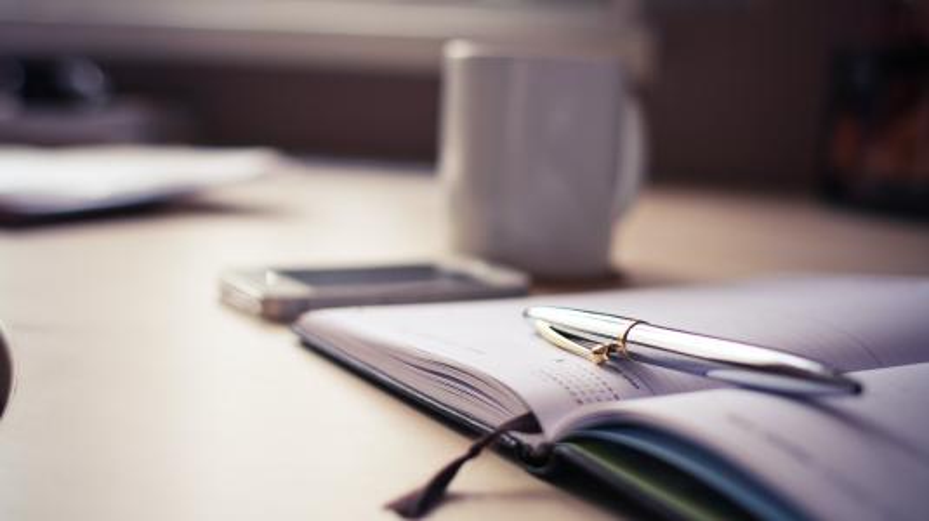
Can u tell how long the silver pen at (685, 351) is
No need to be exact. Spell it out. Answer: One hundred eleven millimetres
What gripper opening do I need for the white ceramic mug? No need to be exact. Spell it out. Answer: Ninety-five millimetres
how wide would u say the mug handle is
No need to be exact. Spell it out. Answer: Thirteen millimetres
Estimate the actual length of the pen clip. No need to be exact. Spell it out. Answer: Thirty-one millimetres
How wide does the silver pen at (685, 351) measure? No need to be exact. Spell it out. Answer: Twelve millimetres
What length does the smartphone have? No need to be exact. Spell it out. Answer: One hundred twenty-nine millimetres
